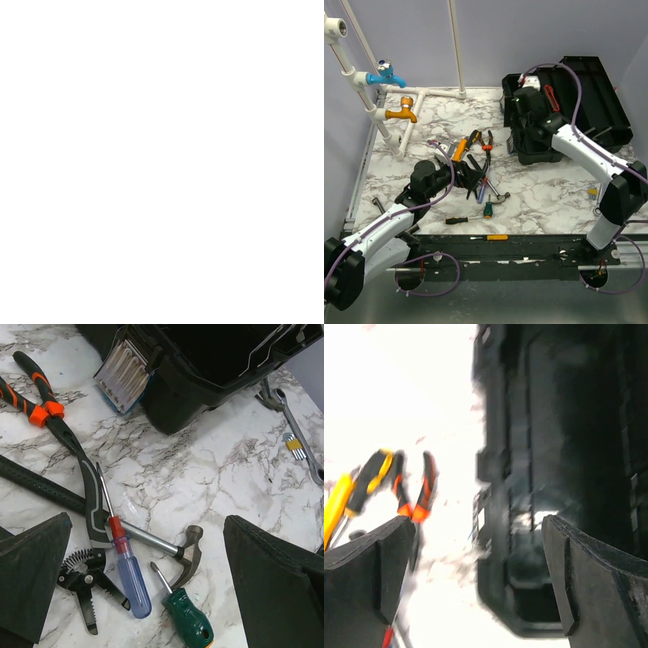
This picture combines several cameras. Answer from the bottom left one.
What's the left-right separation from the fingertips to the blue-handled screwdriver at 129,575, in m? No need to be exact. Left 0.02 metres.
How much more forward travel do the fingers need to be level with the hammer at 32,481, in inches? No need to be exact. 4 inches.
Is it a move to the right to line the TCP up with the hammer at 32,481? Nope.
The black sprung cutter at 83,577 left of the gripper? Yep.
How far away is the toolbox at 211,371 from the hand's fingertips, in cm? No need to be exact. 38 centimetres.
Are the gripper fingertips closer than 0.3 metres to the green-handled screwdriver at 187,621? Yep.
